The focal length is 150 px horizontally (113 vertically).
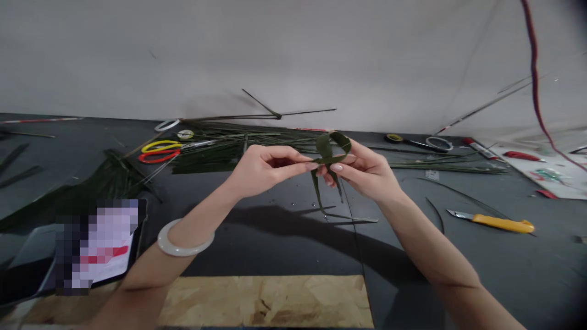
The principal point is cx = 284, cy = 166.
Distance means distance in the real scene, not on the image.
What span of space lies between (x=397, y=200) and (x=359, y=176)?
0.215 feet

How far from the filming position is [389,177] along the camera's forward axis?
0.566 feet

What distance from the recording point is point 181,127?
1.770 feet

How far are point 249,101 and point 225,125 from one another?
0.467 feet

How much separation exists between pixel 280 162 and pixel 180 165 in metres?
0.346

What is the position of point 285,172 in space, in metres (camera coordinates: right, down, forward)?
(0.001, 0.009, 0.161)

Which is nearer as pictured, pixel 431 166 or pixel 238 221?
pixel 238 221

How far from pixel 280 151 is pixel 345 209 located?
0.279 meters

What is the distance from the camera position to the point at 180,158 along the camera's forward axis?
409 millimetres

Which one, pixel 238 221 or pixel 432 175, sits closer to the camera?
pixel 238 221

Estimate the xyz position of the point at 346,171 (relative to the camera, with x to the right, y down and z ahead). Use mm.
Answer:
(72, 7, 168)

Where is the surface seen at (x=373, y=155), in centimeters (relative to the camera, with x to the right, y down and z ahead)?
(10.4, -1.8, 17.0)

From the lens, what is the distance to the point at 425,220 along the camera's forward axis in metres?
0.196

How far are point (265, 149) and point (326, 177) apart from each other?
91 millimetres

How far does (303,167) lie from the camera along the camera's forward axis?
166mm

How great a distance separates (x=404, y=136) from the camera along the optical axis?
1.903ft

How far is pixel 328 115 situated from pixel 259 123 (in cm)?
25.1

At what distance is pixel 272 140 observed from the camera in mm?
481

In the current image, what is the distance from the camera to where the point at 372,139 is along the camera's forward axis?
22.01 inches

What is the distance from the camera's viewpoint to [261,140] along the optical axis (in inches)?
18.68
